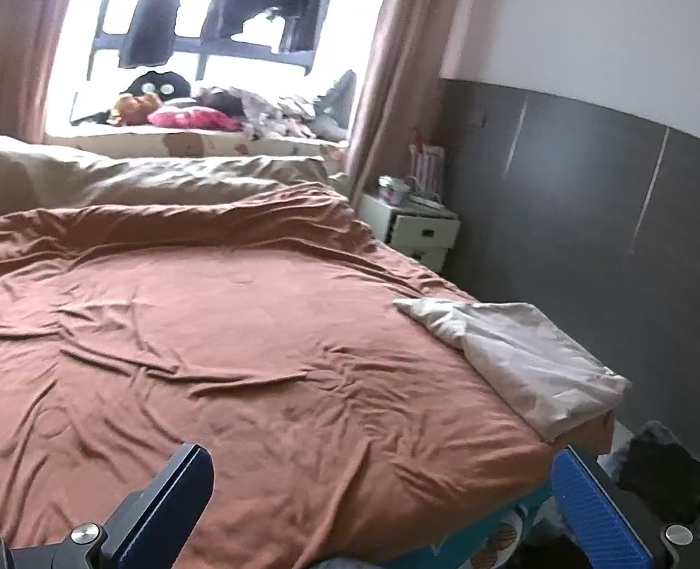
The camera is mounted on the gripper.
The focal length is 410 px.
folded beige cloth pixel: column 522, row 354
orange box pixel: Not in frame
